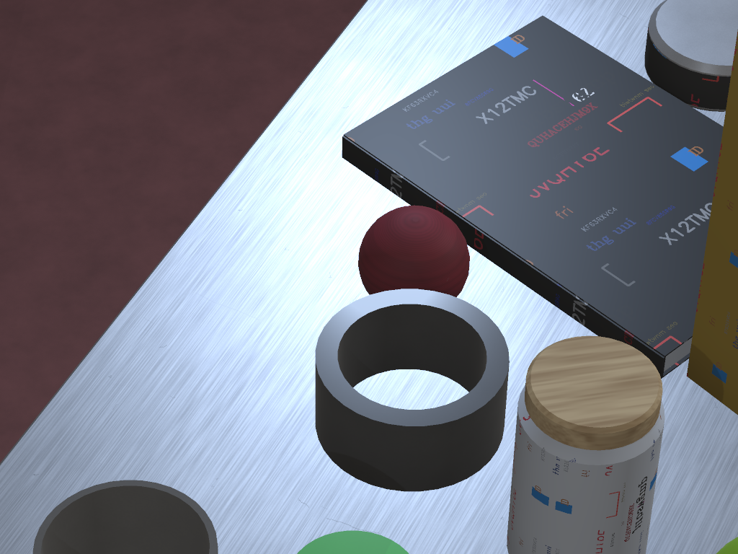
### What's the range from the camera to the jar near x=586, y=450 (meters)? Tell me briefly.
Close to 1.13 meters.

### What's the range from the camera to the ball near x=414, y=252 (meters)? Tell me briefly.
Close to 1.30 meters.

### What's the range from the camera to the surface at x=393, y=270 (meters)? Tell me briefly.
Close to 1.31 meters.

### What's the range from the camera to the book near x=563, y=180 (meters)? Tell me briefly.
Close to 1.40 meters.

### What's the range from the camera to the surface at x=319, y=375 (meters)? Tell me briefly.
Close to 1.24 meters.

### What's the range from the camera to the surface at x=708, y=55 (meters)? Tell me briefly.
Close to 1.46 meters.

